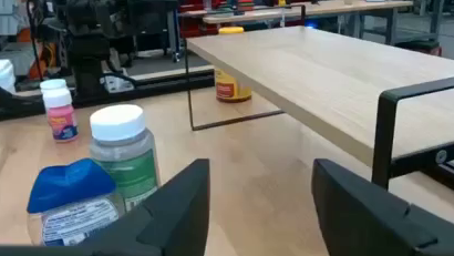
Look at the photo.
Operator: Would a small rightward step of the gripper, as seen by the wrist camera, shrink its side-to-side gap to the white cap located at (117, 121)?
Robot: No.
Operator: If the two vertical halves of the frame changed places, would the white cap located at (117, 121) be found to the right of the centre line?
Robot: Yes.
